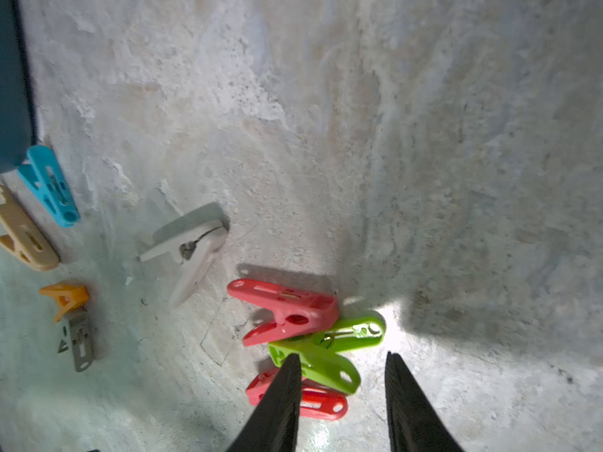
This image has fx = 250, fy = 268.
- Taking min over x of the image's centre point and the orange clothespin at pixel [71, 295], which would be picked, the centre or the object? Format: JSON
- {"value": "the object"}
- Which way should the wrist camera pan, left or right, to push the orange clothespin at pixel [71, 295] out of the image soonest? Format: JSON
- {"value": "right"}
